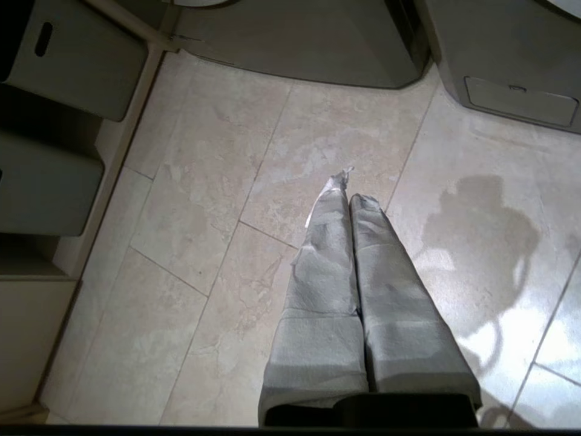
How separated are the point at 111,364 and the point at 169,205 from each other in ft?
1.716

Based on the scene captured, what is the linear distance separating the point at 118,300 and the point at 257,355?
21.81 inches

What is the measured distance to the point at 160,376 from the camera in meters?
1.125

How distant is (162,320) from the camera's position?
1.160 metres

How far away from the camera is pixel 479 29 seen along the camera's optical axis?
47.8 cm

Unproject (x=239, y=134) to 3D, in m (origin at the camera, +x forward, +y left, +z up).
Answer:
(1.117, 0.140, 0.234)

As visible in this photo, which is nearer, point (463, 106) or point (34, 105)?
point (463, 106)

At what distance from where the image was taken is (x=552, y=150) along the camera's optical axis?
697 millimetres

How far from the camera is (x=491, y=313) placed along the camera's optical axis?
0.711 m

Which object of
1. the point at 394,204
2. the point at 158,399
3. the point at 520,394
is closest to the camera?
the point at 520,394

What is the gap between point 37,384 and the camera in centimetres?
134.5

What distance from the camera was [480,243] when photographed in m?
0.741

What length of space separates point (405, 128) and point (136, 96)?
34.67 inches

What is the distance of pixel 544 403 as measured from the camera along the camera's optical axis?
63.9cm

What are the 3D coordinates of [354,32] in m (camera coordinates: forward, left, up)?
(0.646, -0.106, 0.306)

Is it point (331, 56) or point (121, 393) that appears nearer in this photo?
point (331, 56)

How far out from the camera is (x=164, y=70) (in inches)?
51.90

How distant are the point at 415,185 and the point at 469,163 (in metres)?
0.117

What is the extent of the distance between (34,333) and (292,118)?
1.056 meters

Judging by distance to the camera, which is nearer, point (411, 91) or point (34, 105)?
point (411, 91)

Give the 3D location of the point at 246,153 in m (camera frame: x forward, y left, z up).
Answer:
(1.099, 0.120, 0.178)

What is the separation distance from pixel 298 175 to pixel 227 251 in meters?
0.287

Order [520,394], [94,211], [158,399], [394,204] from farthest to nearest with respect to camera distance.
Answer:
[94,211], [158,399], [394,204], [520,394]
